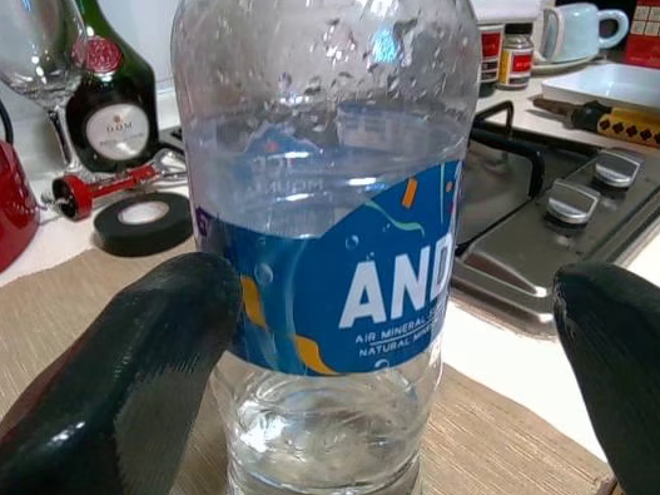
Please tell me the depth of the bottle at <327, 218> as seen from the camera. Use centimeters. 9.8 cm.
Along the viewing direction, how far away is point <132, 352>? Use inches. 2.5 in.
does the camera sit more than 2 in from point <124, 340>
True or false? True.
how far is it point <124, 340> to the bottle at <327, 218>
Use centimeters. 4.4 cm.
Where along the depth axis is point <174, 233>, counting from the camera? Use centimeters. 37.7 cm.
